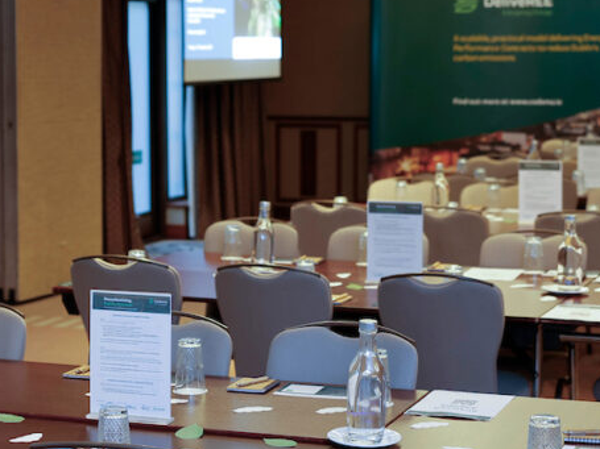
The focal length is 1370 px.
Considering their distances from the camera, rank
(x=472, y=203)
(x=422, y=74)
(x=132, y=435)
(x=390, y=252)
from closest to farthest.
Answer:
(x=132, y=435)
(x=390, y=252)
(x=472, y=203)
(x=422, y=74)

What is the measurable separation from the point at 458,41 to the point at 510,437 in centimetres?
979

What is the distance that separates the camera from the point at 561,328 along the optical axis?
16.3ft

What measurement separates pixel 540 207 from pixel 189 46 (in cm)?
404

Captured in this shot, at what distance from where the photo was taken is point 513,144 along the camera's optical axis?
12768 mm

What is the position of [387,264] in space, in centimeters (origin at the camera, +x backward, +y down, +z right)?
(-562, 16, 35)

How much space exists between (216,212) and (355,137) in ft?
6.84

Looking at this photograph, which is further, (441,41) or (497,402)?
(441,41)

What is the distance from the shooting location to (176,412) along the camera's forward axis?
349 centimetres

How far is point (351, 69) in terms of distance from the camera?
14.0 metres

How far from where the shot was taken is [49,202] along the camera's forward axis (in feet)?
30.9

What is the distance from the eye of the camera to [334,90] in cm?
1410

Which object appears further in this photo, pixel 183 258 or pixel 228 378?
pixel 183 258

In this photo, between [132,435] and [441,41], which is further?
[441,41]

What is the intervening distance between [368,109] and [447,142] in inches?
49.0

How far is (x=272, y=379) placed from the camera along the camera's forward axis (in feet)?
12.7

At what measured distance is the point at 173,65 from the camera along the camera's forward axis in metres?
12.6

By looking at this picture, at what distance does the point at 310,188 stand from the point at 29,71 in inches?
218

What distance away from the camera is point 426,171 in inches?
511

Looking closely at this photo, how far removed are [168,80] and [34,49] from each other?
348cm

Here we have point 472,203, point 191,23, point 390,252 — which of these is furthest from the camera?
point 191,23

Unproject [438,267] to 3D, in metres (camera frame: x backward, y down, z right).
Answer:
(-5.86, 0.18, 0.58)

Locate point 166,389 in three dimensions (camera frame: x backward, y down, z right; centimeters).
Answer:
(-332, 40, -32)
